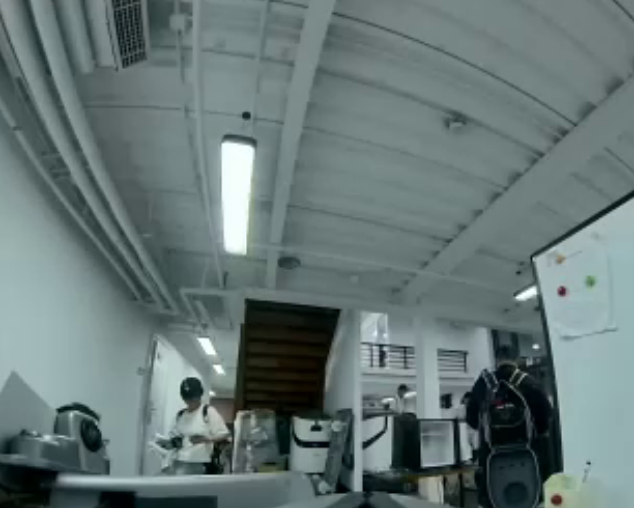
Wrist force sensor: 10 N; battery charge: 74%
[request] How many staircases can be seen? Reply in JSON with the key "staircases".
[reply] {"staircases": 1}
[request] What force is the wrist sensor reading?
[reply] 10 N
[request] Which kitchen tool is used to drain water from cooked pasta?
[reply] A colander
[request] Tell me which of pixel (483, 254) and the spot near (566, 498) sits nearer to the lens.
[reply] the spot near (566, 498)
[request] Would you say pixel (266, 214) is behind pixel (469, 291), depth-wise, from the camera's view?
[reply] no
[request] How much more distant than pixel (554, 88) is pixel (166, 357)?
[reply] about 8.9 ft
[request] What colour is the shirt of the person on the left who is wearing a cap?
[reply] White
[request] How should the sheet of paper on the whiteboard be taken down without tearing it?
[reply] Remove the magnets first, then lift the paper off gently.
